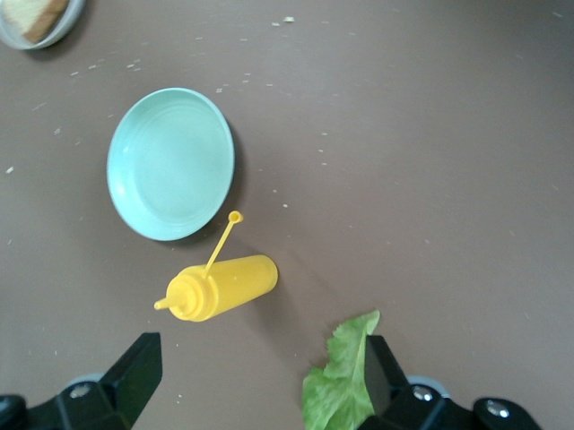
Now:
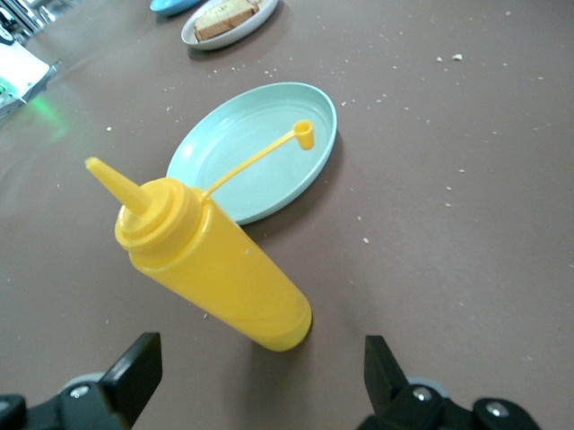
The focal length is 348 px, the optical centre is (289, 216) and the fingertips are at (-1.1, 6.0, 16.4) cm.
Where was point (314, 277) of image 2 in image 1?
[265, 241]
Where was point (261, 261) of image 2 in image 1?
[243, 273]
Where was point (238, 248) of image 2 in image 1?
[232, 281]
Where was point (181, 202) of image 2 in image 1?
[201, 288]
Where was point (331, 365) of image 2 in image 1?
[298, 285]
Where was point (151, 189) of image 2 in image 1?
[179, 287]
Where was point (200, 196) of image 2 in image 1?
[203, 274]
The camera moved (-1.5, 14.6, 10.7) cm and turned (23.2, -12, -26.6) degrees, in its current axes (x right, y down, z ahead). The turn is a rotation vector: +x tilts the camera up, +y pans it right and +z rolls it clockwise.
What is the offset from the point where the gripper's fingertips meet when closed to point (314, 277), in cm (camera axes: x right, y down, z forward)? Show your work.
Same point in image 1: (265, 241)
Lens distortion: small
With the camera's turn undone = (265, 241) rotated by (-23.2, 12, 26.6) degrees = (293, 393)
Disparity in y = 393 - 277 = 116 px
Pixels from centre = 393 - 216 = 177 px
Depth = (focal length × move down - pixels from centre × move ahead) / disparity = (348 × 14.6 - 177 × 10.7) / 116 = (5080.8 - 1893.9) / 116 = 3186.9 / 116 = 27.5 cm
Right of the camera = (x - centre x) × depth / focal length = (314 - 289) × 27.5 / 348 = 2.0 cm
Down from the camera = (y - centre y) × depth / focal length = (277 - 216) × 27.5 / 348 = 4.8 cm
From the fingertips = (right, down, depth) - fingertips = (2.0, 4.8, 27.5) - (-1.1, 6.0, 16.4) = (3.1, -1.2, 11.1) cm
Between the fingers? no
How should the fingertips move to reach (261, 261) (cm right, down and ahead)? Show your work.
Same point in image 1: (243, 273)
Lens distortion: small
With the camera's turn undone = (243, 273) rotated by (-23.2, 12, 26.6) degrees = (254, 415)
Disparity in y = 415 - 261 = 154 px
Pixels from centre = 415 - 216 = 199 px
Depth = (focal length × move down - pixels from centre × move ahead) / disparity = (348 × 14.6 - 199 × 10.7) / 154 = (5080.8 - 2129.3) / 154 = 2951.5 / 154 = 19.2 cm
Right of the camera = (x - centre x) × depth / focal length = (261 - 289) × 19.2 / 348 = -1.5 cm
Down from the camera = (y - centre y) × depth / focal length = (261 - 216) × 19.2 / 348 = 2.5 cm
From the fingertips = (right, down, depth) - fingertips = (-1.5, 2.5, 19.2) - (-1.1, 6.0, 16.4) = (-0.4, -3.5, 2.8) cm
Between the fingers? no
